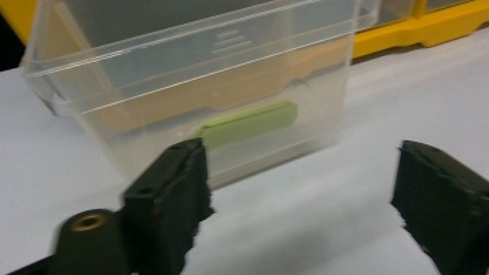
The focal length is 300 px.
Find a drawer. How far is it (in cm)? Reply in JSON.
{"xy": [187, 73], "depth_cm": 9.6}
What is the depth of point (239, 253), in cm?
14.9
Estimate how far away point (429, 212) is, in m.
0.08
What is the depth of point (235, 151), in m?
0.15
